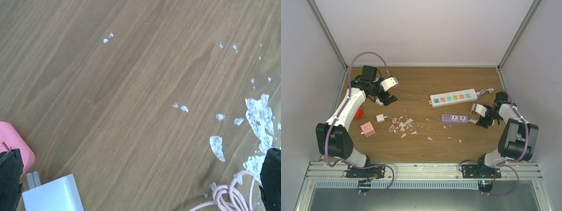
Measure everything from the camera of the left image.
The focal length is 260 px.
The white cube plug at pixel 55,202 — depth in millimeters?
It's 249 mm away.

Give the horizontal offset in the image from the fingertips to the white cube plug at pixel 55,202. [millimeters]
Maybe 82 mm left.

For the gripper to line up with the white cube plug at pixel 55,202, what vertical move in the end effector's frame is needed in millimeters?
Moving 148 mm down aligns it.

